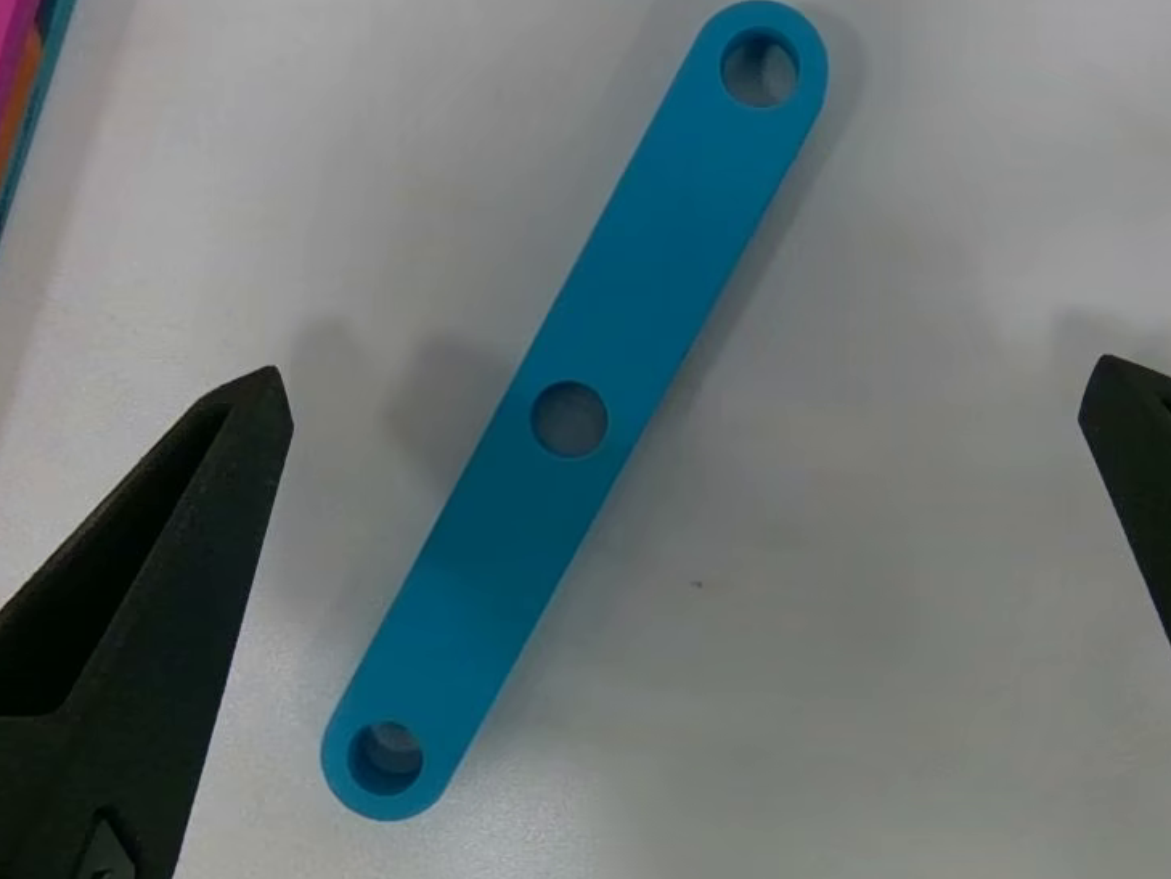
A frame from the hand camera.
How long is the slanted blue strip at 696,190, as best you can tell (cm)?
11.8 cm

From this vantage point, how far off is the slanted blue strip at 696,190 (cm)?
13.4 cm

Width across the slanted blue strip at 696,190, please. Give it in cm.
1.8 cm

